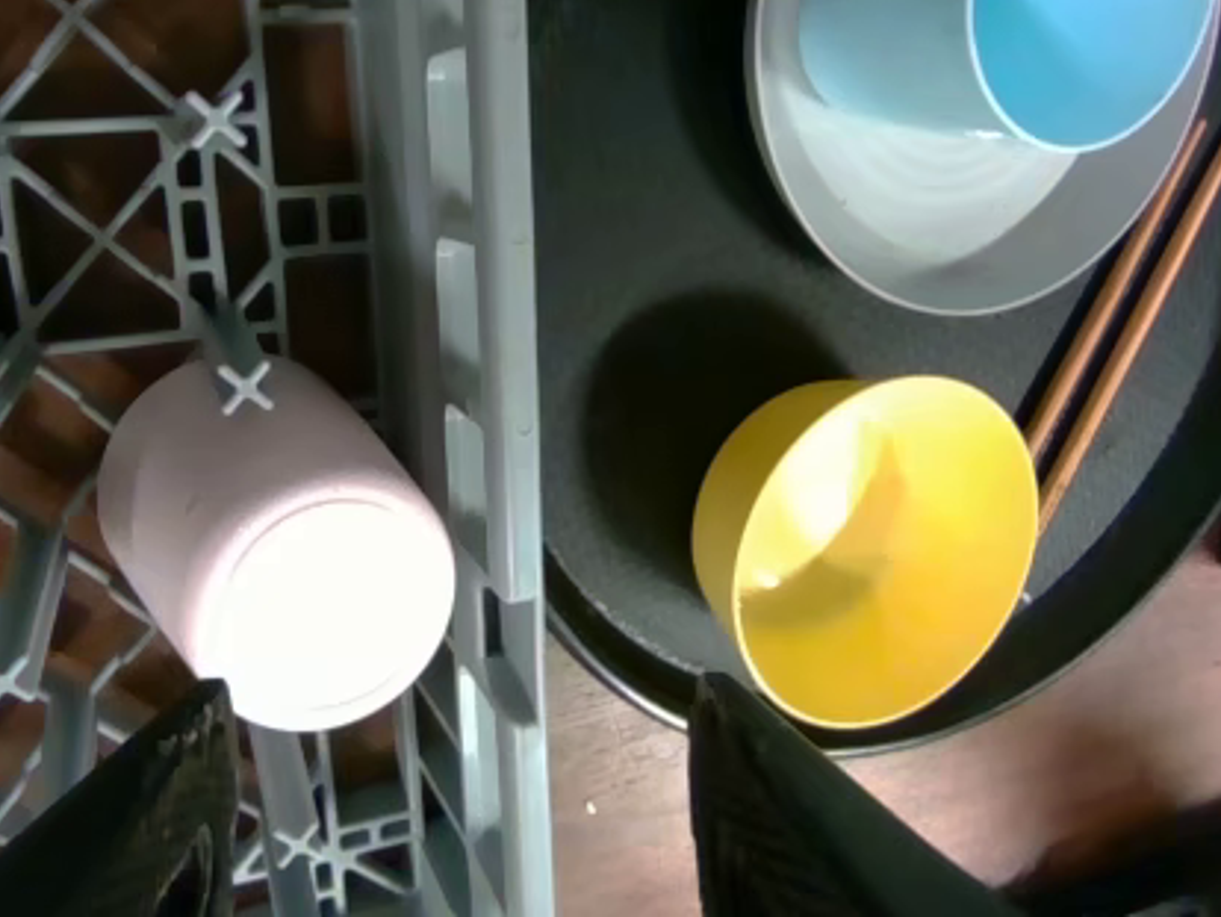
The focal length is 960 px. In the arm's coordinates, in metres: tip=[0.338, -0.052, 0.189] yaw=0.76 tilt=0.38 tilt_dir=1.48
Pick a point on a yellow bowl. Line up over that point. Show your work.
Yellow bowl: at (865, 520)
Going straight down, the gripper lands at: (316, 455)
Gap right in the image ≈ 0.217 m
Gap up in the image ≈ -0.067 m
Image right, in the arm's axes = (cos(yaw), sin(yaw)) = (cos(0.76), sin(0.76)) = (0.725, 0.689)
Image up, in the arm's axes = (-sin(yaw), cos(yaw)) = (-0.689, 0.725)
Move = gap right * image right + gap up * image up = 0.217 * (0.725, 0.689) + (-0.067) * (-0.689, 0.725) = (0.203, 0.101) m
Target = tip + move = (0.338, -0.052) + (0.203, 0.101) = (0.541, 0.049) m
Length of the move = sqrt(0.203^2 + 0.101^2) = 0.227 m
Lined up already (within 0.02 m)? 0.227 >= 0.02, so no
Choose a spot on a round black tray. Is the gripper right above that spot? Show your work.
Round black tray: at (700, 314)
Going straight down, the gripper lands at: (316, 455)
Gap right in the image ≈ 0.142 m
Gap up in the image ≈ 0.013 m
Image right, in the arm's axes = (cos(yaw), sin(yaw)) = (cos(0.76), sin(0.76)) = (0.725, 0.689)
Image up, in the arm's axes = (-sin(yaw), cos(yaw)) = (-0.689, 0.725)
Move = gap right * image right + gap up * image up = 0.142 * (0.725, 0.689) + 0.013 * (-0.689, 0.725) = (0.094, 0.107) m
Target = tip + move = (0.338, -0.052) + (0.094, 0.107) = (0.432, 0.055) m
Length of the move = sqrt(0.094^2 + 0.107^2) = 0.142 m
Lined up (within 0.02 m)? 0.142 >= 0.02, so no
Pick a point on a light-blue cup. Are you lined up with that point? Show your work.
Light-blue cup: at (1004, 16)
Going straight down, the gripper lands at: (316, 455)
Gap right in the image ≈ 0.201 m
Gap up in the image ≈ 0.103 m
Image right, in the arm's axes = (cos(yaw), sin(yaw)) = (cos(0.76), sin(0.76)) = (0.725, 0.689)
Image up, in the arm's axes = (-sin(yaw), cos(yaw)) = (-0.689, 0.725)
Move = gap right * image right + gap up * image up = 0.201 * (0.725, 0.689) + 0.103 * (-0.689, 0.725) = (0.075, 0.213) m
Target = tip + move = (0.338, -0.052) + (0.075, 0.213) = (0.413, 0.161) m
Length of the move = sqrt(0.075^2 + 0.213^2) = 0.226 m
Lined up (within 0.02 m)? 0.226 >= 0.02, so no
